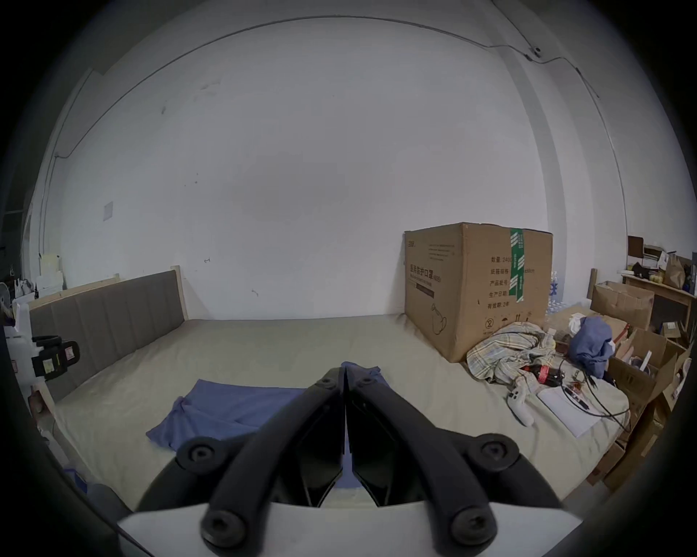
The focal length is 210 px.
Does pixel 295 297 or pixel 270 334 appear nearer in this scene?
pixel 270 334

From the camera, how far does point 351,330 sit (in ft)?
3.340

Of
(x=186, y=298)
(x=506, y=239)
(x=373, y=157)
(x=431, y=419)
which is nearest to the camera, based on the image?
(x=431, y=419)

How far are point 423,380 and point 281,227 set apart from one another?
41.23 inches

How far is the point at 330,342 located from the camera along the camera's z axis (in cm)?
88.9

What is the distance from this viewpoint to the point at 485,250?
589 mm

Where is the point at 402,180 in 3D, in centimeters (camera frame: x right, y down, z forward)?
(32.1, -59.1, 111.8)

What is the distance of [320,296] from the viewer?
1.215 m

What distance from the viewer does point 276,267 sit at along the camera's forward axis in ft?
3.850

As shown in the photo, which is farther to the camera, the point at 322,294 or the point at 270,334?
the point at 322,294

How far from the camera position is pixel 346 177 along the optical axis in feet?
3.625

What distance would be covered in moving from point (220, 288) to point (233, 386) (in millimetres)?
835

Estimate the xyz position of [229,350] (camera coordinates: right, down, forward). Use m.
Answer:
(-0.532, 0.317, 0.786)

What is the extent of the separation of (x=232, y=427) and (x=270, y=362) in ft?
1.143

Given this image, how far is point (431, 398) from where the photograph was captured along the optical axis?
487mm

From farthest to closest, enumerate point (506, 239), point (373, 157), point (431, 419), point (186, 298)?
point (186, 298) > point (373, 157) > point (506, 239) > point (431, 419)

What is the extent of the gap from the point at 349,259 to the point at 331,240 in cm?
14.8

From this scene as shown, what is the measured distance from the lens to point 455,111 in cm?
103.0

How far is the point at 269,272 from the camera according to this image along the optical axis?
1.175 metres

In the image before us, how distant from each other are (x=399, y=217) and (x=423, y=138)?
0.574 m

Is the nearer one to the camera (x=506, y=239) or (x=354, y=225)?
(x=506, y=239)

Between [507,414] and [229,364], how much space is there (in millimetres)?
932

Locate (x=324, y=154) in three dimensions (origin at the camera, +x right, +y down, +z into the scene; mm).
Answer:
(-144, -737, 1071)
